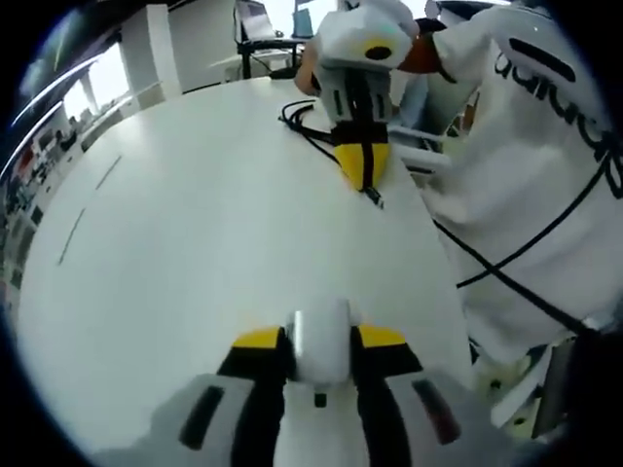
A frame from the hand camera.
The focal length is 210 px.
the surface at [180, 158] distance to camera (inches):
10
measured depth of the white table at [195, 243] (inches):
7
d(the surface at [246, 180], the surface at [251, 237]) (inches):
3
